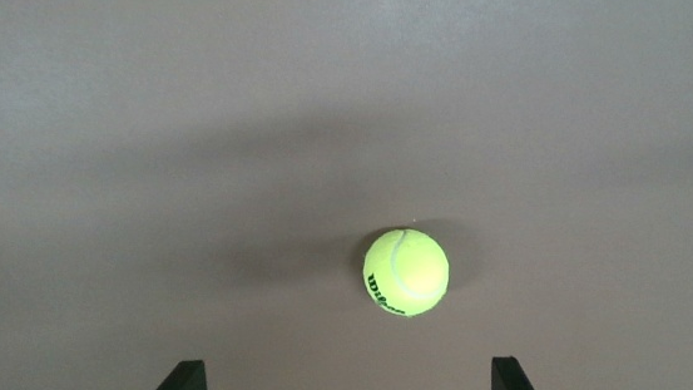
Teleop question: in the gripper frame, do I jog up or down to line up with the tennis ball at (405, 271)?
down
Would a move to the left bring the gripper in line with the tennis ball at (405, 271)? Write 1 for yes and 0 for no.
0
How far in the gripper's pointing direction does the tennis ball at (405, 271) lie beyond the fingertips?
approx. 197 mm
